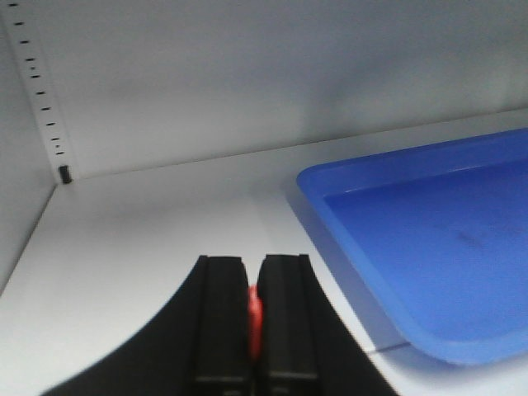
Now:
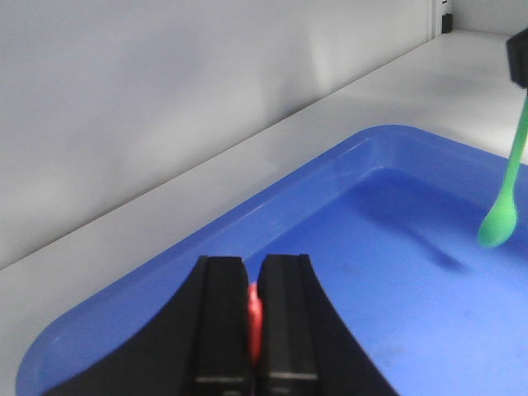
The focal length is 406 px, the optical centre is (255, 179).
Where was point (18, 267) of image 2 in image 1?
[266, 152]
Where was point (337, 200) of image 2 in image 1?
[499, 165]
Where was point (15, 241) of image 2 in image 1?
[268, 137]
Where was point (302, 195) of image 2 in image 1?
[475, 153]
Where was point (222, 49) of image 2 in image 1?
[435, 55]
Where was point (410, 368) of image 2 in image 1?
out of view
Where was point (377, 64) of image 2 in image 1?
out of view
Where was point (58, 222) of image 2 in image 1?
[293, 135]
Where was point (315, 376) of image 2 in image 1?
on the gripper
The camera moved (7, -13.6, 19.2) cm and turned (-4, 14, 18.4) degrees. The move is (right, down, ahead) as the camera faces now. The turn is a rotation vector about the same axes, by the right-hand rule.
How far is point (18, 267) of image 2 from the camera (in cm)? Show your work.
Match in image 1: (266, 152)
Lens distortion: small
Without the rotation = (266, 152) rotated by (4, -14, -18.4) degrees = (153, 137)
Shift in x = 153 - 18 = 135 px
Pixels from centre = 153 - 255 = -102 px
Depth = (focal length * move right - pixels from centre * move ahead) / shift = (406 * 7 - (-102) * 19.2) / 135 = (2842 - (-1958.4)) / 135 = 4800.4 / 135 = 35.6 cm
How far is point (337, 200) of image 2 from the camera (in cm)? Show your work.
Match in image 1: (499, 165)
Lens distortion: small
Without the rotation = (499, 165) rotated by (4, -14, -18.4) degrees = (363, 85)
Shift in y = 85 - 200 = -115 px
Pixels from centre = 85 - 179 = -94 px
Depth = (focal length * move down - pixels from centre * move ahead) / shift = (406 * (-13.6) - (-94) * 19.2) / (-115) = (-5521.6 - (-1804.8)) / (-115) = -3716.8 / (-115) = 32.3 cm
